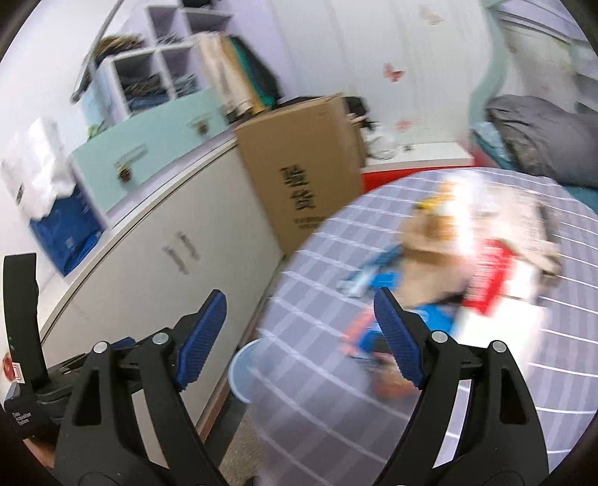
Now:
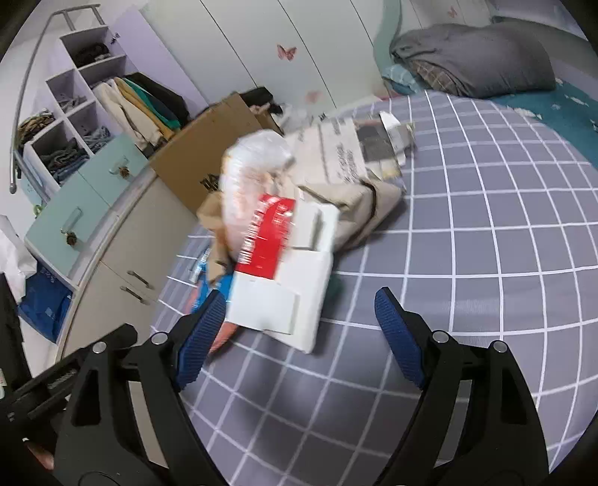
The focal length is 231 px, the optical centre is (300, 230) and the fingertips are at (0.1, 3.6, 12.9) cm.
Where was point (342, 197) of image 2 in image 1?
[543, 265]
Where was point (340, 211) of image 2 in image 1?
[540, 276]
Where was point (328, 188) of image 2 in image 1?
[528, 253]
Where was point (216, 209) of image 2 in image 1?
[429, 228]
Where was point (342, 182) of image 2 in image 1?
[532, 250]
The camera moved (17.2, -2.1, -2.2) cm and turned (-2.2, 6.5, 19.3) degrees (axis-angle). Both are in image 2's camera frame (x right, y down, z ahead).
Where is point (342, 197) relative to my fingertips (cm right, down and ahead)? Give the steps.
Match in image 1: (543, 265)
Lens distortion: too large to triangulate
Depth by eye ≈ 15.9 cm
Right of the camera = (x - centre x) × depth / focal length = (342 - 300) × 15.9 / 231 = 2.9 cm
Down from the camera = (y - centre y) × depth / focal length = (197 - 230) × 15.9 / 231 = -2.3 cm
From the fingertips = (right, down, depth) - fingertips = (2.9, -2.3, 15.9) - (0.1, 3.6, 12.9) = (2.8, -5.9, 3.0) cm
Would the fingertips close on that exact spot? no
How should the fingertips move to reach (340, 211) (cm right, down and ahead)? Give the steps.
Match in image 1: (540, 276)
Lens distortion: too large to triangulate
Depth by eye ≈ 15.7 cm
Right of the camera = (x - centre x) × depth / focal length = (340 - 300) × 15.7 / 231 = 2.7 cm
Down from the camera = (y - centre y) × depth / focal length = (211 - 230) × 15.7 / 231 = -1.3 cm
From the fingertips = (right, down, depth) - fingertips = (2.7, -1.3, 15.7) - (0.1, 3.6, 12.9) = (2.6, -4.9, 2.8) cm
Would the fingertips close on that exact spot? no
